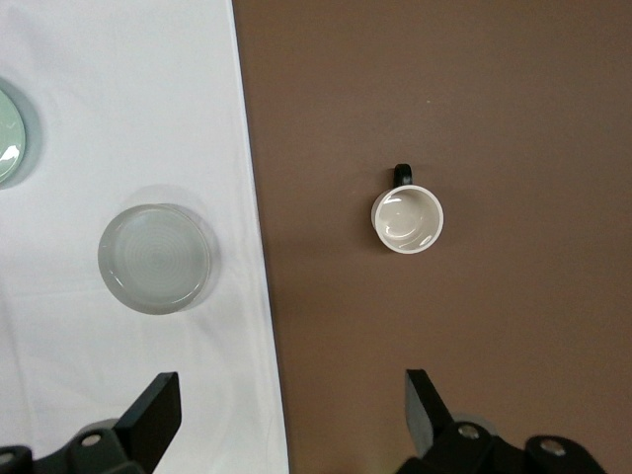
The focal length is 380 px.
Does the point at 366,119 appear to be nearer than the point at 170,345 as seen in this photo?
Yes

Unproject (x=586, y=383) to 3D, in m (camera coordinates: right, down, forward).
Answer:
(0.453, 0.246, 0.640)

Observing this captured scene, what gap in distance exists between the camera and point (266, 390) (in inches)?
26.03

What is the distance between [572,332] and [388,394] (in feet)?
1.057

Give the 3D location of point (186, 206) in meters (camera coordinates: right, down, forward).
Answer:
(-0.214, -0.051, 0.617)

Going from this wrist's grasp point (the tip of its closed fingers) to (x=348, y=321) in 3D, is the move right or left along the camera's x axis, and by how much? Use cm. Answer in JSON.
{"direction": "right", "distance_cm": 6.0}

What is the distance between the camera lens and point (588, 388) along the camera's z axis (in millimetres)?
641

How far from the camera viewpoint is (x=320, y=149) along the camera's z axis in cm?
59.9

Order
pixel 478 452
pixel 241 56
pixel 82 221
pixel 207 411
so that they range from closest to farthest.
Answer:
pixel 478 452 < pixel 241 56 < pixel 82 221 < pixel 207 411

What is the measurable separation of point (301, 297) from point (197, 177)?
0.844ft

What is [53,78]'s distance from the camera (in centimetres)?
59.2

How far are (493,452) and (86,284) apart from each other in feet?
2.294

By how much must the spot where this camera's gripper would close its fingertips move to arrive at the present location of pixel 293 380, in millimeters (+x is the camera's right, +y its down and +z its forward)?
(-32, 186, 495)

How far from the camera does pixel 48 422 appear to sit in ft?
2.237

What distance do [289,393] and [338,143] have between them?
430 mm

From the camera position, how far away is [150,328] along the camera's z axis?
0.650 m

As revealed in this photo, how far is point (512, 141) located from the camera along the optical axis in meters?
0.587

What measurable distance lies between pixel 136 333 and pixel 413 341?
1.546ft

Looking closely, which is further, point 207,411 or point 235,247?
point 207,411

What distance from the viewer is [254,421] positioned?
2.201ft

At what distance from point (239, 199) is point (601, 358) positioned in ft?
2.154

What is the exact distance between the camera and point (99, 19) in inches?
22.72

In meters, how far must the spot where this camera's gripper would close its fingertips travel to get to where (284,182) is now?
0.471

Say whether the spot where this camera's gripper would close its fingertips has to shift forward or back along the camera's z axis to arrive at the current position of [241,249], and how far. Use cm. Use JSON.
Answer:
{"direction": "forward", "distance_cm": 46.1}

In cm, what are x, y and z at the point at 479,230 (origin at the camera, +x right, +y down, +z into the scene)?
(25.8, -1.3, 61.0)

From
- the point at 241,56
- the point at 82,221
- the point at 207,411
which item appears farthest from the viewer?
the point at 207,411

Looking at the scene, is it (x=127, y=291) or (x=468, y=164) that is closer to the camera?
(x=468, y=164)
